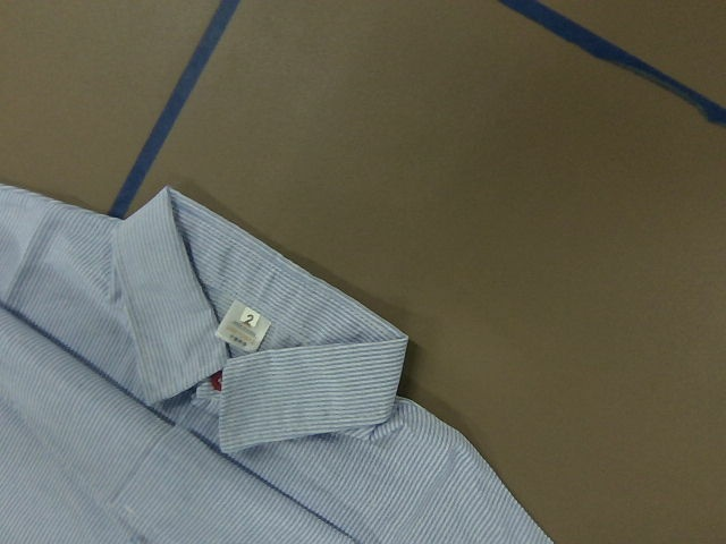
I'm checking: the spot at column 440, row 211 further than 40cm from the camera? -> no
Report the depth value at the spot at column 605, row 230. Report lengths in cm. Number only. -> 27.6
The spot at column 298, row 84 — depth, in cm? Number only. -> 29.7
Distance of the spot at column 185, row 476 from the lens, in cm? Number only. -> 31.5
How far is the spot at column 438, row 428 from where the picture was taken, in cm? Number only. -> 28.8
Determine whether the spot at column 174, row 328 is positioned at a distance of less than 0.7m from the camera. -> yes
